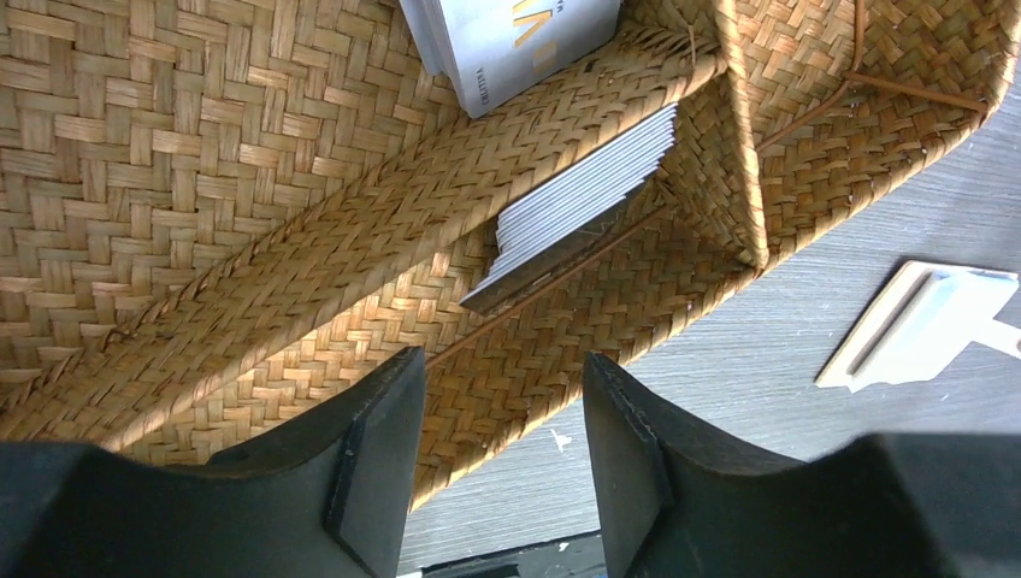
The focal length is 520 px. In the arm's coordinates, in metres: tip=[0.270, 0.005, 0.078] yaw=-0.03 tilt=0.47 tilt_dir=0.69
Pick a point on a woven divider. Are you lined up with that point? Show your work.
Woven divider: at (361, 253)
Where the gripper would land: (441, 253)
Gap right in the picture: about -0.032 m
Gap up in the picture: about 0.028 m
Picture right, in the arm's axes = (cos(yaw), sin(yaw)) = (cos(-0.03), sin(-0.03)) = (1.000, -0.030)
Picture up, in the arm's axes = (-sin(yaw), cos(yaw)) = (0.030, 1.000)
Move = gap right * picture right + gap up * picture up = -0.032 * (1.000, -0.030) + 0.028 * (0.030, 1.000) = (-0.031, 0.029) m
Goal = tip + move = (0.270, 0.005) + (-0.031, 0.029) = (0.239, 0.034) m
Distance to move = sqrt((-0.031)^2 + 0.029^2) = 0.042 m
Lined up (within 0.02 m)? 0.042 >= 0.02, so no
